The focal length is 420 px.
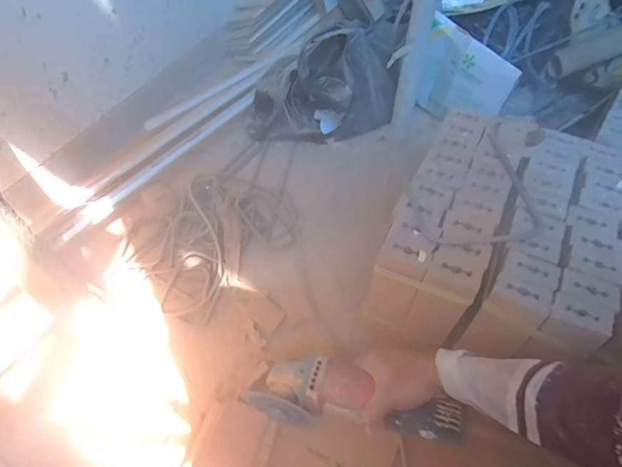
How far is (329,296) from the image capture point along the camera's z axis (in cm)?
74.5

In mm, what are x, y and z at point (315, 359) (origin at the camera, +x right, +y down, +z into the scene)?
(6, 162, 547)

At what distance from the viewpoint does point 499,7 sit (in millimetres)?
948

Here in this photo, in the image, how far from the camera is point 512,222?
565 millimetres

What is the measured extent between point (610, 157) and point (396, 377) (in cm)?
47.8

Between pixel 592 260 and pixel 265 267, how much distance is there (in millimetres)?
504

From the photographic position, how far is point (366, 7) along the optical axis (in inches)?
43.78

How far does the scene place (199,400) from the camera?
64.7cm

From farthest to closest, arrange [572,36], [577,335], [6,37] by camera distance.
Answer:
[572,36]
[6,37]
[577,335]

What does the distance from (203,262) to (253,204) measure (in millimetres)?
164

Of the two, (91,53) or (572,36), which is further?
(572,36)

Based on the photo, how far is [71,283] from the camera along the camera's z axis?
1.939ft

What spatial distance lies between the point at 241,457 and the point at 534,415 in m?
0.35

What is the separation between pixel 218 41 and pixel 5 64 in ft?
1.82

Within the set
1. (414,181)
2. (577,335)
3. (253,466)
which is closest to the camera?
(577,335)

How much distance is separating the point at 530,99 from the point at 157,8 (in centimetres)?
89.5

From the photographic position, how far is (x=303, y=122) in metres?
1.02

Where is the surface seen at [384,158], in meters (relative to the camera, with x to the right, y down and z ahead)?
(0.170, -0.175, 0.989)

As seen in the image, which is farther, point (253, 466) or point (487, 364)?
point (253, 466)

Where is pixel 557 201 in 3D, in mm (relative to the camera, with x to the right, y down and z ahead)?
(338, -44, 582)

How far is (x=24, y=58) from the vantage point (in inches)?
28.54

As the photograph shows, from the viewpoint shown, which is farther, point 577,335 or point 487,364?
point 577,335

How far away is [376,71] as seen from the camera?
94.5 centimetres
